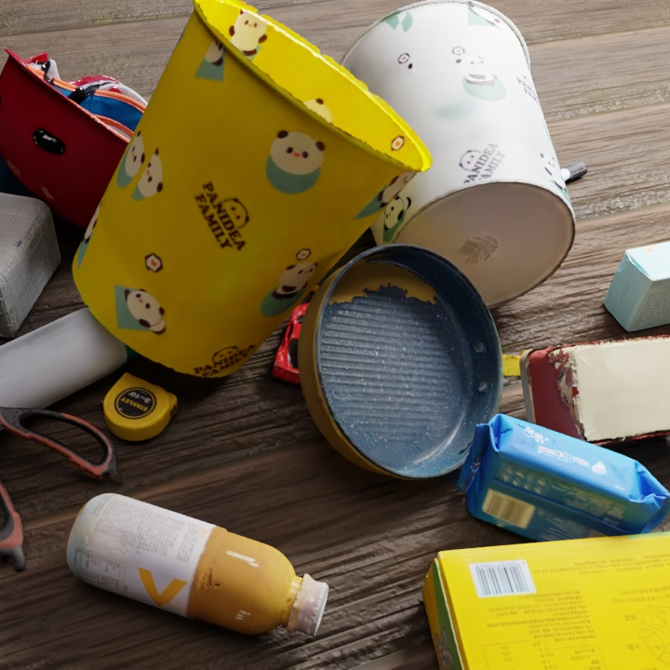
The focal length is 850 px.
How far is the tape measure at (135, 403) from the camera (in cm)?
74.4
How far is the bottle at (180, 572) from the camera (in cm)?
62.3
